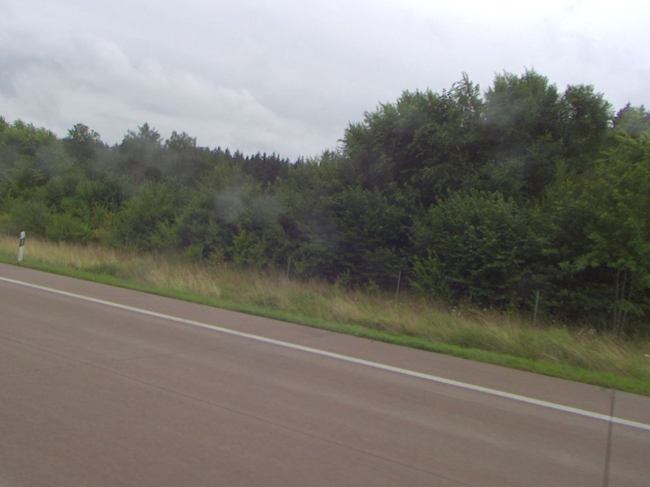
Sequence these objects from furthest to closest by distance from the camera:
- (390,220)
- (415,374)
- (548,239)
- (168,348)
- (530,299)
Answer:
(390,220)
(530,299)
(548,239)
(415,374)
(168,348)

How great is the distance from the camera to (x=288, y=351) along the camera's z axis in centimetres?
897

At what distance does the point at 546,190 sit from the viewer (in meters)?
28.9

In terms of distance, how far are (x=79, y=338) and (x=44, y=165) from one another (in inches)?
1914

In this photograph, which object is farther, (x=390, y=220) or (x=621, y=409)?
(x=390, y=220)

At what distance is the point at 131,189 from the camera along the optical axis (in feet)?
134

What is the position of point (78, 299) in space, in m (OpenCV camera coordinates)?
(-5.16, 1.11, 11.59)

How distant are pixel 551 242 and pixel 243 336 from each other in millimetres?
16734

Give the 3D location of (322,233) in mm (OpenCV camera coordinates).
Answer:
(-164, -521, 30206)

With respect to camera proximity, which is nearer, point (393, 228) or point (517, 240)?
point (517, 240)

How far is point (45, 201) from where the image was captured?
40974 mm

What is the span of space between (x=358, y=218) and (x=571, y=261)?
947 centimetres

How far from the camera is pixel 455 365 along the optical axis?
997 cm

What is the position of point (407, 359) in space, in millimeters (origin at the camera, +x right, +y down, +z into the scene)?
(1377, 1906, 9933)

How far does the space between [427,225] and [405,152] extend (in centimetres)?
396

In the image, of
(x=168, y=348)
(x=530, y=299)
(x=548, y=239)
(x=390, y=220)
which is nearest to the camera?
(x=168, y=348)

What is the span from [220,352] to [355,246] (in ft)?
64.4

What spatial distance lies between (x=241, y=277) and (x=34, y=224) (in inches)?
754

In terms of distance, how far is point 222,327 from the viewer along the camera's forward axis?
10492 mm

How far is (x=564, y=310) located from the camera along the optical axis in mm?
24247

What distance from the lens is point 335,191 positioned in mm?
30015

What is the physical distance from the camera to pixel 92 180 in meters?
40.2

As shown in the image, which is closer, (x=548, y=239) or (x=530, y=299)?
(x=548, y=239)
